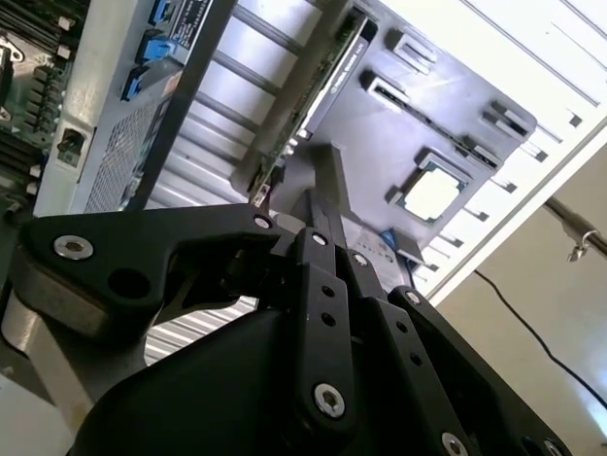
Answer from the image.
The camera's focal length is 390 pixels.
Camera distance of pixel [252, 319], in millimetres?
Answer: 83 mm, roughly.
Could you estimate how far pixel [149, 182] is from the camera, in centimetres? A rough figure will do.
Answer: About 36 cm.
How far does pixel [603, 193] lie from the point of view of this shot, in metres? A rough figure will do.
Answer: It's about 1.37 m away.
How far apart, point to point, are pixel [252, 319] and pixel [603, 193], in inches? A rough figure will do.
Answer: roughly 67 in
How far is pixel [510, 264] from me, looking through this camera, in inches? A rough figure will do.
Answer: 60 in.
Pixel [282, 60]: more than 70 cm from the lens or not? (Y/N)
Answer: N
